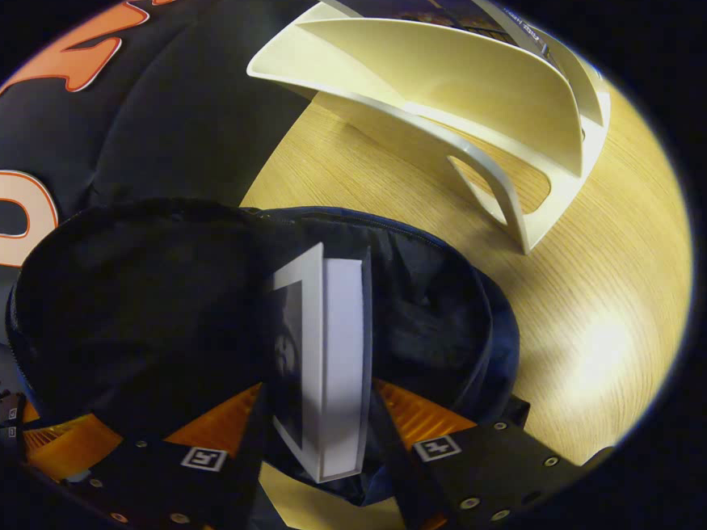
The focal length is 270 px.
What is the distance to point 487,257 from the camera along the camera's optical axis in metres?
0.197

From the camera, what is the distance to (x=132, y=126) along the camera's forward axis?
230mm

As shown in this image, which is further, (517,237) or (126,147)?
(126,147)

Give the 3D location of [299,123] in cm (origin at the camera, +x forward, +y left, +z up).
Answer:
(41.7, 8.8, 30.7)

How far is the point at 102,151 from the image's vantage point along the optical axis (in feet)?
0.712

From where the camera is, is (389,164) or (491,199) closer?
(491,199)

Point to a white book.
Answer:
[334,355]

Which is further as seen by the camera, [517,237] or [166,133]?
[166,133]

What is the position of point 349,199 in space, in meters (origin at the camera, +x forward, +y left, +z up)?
(0.310, 0.003, 0.090)

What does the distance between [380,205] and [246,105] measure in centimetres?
31.7

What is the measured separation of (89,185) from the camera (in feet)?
0.770

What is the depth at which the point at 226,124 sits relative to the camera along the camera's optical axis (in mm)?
343

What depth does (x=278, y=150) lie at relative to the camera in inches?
17.47

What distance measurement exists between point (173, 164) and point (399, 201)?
371mm

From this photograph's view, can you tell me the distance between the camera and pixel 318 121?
1.245ft

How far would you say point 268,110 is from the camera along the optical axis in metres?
0.371

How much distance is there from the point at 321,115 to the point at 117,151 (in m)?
0.351

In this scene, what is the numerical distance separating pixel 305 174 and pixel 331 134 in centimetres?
8.6
